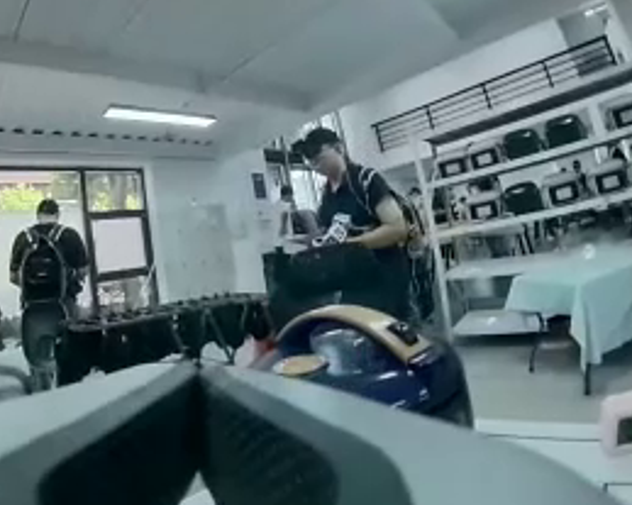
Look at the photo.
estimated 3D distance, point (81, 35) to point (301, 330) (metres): 2.69
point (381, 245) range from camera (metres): 1.67
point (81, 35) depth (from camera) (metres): 1.95
